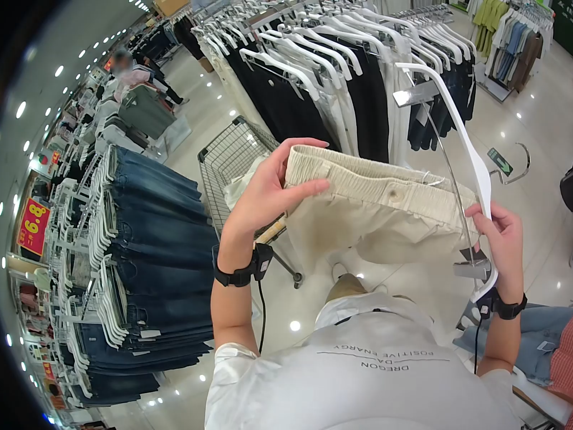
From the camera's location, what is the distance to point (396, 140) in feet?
2.380

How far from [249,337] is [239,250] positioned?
20.1cm

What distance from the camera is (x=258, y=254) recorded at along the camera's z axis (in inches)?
14.76

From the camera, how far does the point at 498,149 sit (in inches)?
57.11

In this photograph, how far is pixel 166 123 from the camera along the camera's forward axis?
2.386 meters

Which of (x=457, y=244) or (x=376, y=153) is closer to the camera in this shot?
(x=457, y=244)

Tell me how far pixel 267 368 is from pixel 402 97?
0.426 meters

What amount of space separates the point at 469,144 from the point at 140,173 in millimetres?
1707

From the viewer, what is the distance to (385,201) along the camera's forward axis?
279mm

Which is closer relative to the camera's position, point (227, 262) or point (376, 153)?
point (227, 262)

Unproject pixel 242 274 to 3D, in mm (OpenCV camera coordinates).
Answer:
(-73, 95, 345)

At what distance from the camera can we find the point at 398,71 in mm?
453

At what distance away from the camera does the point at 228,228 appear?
0.296 m

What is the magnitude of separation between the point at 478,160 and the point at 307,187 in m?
0.235

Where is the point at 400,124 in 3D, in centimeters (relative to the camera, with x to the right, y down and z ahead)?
(38.1, -32.0, 64.2)

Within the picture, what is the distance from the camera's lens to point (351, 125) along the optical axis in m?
0.514

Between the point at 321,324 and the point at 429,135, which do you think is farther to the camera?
the point at 429,135

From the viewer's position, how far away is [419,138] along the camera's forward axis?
83.0cm

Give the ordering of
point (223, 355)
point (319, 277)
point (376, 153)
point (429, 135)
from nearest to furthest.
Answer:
point (223, 355)
point (376, 153)
point (429, 135)
point (319, 277)

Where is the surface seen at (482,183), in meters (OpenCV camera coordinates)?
(0.252, -0.045, 0.200)

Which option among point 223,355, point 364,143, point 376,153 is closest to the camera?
point 223,355

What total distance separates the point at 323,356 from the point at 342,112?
19.95 inches

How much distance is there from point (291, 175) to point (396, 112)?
0.529 metres
